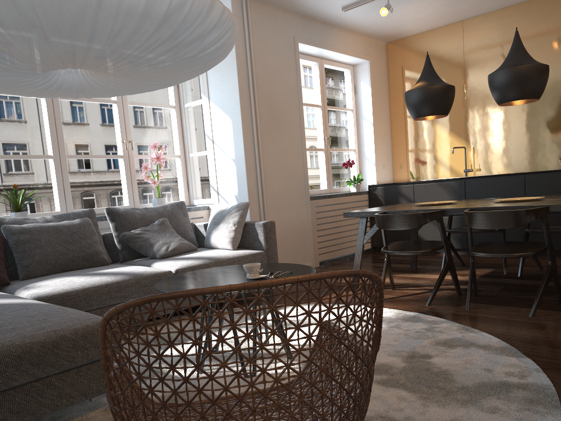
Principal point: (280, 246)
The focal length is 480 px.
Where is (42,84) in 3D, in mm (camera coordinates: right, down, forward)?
(-1065, -725, 2167)

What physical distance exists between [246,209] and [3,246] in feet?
6.18

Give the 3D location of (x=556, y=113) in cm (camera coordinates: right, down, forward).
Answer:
(306, -148, 538)

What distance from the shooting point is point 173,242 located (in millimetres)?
4081

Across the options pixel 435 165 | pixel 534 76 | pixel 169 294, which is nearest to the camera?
pixel 169 294

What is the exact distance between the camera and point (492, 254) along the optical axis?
3.12 meters

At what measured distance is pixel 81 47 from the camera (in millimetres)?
1727

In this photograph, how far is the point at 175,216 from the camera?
4496mm

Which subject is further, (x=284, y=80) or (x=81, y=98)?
(x=284, y=80)

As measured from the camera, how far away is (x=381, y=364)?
2402mm

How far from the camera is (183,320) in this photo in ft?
11.7

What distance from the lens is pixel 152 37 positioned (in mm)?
1768

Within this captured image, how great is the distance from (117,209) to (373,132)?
367cm

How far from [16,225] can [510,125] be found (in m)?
5.28

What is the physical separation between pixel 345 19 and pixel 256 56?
4.62 feet

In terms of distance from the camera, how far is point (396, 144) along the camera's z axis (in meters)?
6.74

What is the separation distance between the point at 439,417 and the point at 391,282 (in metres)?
2.26

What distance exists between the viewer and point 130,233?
158 inches

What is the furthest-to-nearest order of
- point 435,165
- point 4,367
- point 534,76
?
point 435,165, point 534,76, point 4,367

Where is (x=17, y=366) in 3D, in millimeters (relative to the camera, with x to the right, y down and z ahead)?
(-974, 442, 1793)

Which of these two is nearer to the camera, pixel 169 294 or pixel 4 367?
pixel 169 294

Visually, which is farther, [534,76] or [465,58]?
[465,58]

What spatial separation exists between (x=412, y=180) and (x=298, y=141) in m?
2.10
